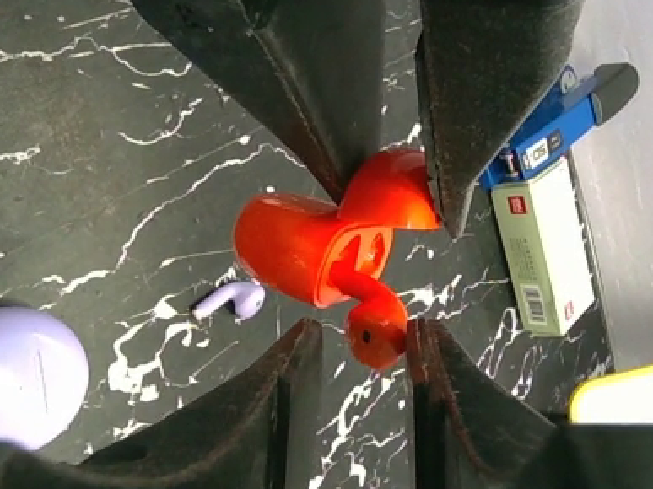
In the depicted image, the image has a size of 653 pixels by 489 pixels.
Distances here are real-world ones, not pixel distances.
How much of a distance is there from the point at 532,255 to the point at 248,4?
0.365 meters

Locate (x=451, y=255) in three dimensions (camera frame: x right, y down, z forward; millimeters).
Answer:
(79, 7, 414)

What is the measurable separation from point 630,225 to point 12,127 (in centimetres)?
49.4

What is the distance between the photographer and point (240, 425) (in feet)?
0.275

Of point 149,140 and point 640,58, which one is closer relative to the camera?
point 149,140

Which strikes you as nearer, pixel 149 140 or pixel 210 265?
pixel 149 140

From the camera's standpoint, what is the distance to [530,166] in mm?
412

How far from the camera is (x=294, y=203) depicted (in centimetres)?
16.1

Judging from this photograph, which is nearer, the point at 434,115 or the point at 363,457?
the point at 434,115

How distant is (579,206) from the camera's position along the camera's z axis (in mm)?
547

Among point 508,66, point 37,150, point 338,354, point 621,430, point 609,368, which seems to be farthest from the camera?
point 609,368

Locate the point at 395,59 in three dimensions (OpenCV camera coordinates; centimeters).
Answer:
(3.9, -10.3, 37.1)

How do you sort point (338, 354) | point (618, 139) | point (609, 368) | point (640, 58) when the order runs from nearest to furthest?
point (338, 354) → point (640, 58) → point (618, 139) → point (609, 368)

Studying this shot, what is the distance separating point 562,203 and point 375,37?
1.081 feet

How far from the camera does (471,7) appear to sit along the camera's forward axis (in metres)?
0.087

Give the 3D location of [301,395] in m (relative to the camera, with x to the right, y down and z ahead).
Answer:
(-0.004, 0.026, 0.115)

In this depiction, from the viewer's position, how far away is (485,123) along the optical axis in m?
0.110

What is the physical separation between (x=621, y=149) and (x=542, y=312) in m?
0.177

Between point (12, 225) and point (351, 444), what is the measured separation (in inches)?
8.07

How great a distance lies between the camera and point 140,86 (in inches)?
10.58

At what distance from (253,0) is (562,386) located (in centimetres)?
49.4

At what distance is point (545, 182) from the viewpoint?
1.391 feet

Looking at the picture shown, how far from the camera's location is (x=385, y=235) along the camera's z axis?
0.165 meters
